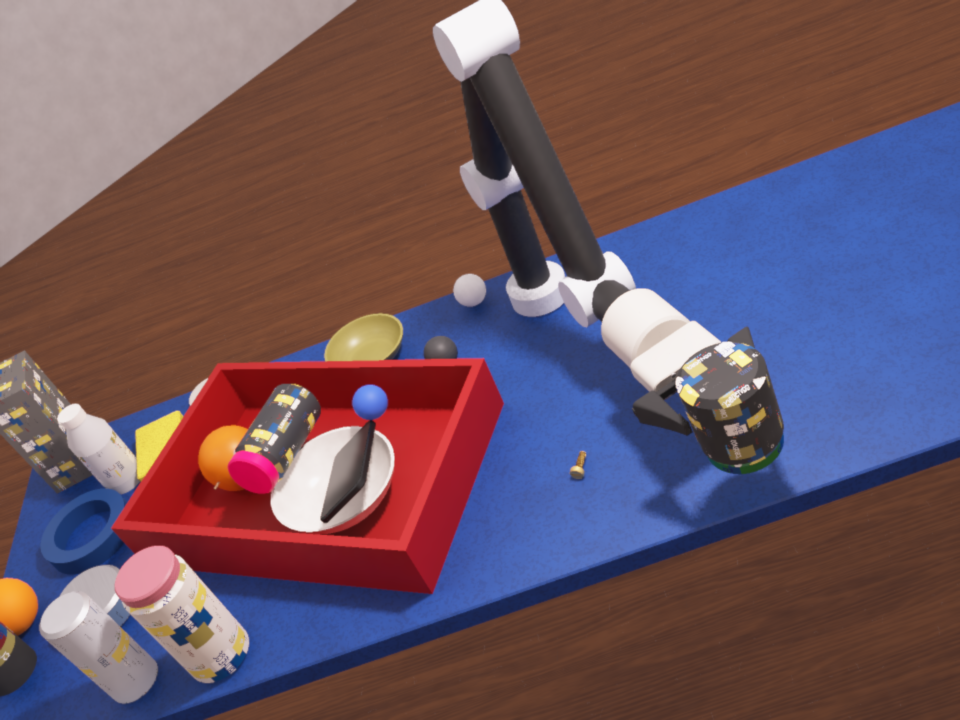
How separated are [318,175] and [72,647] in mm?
2611

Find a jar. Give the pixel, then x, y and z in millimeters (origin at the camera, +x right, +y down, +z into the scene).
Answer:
[274,438], at (-228, 87, 1094)

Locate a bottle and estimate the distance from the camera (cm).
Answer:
(99, 449), 122.0 cm

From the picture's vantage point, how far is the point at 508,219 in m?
1.17

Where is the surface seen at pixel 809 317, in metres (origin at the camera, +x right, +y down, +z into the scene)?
(0.367, -0.047, 1.100)

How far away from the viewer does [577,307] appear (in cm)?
105.3

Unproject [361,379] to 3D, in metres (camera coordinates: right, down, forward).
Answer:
(-0.143, 0.023, 1.190)

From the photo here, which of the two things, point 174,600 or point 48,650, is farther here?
point 48,650

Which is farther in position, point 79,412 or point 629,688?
point 629,688

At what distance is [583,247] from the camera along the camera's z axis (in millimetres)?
1024

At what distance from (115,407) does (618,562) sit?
2.15 m

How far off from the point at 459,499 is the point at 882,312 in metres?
0.50

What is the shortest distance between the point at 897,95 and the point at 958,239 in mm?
1730

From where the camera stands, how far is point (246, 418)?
1.29 metres

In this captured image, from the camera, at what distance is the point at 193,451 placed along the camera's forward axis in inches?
47.85

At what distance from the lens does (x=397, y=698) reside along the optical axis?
1803 millimetres

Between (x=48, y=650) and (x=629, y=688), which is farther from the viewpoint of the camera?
(x=629, y=688)

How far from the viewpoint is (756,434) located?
2.785ft

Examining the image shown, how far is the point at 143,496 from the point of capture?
113.9 cm
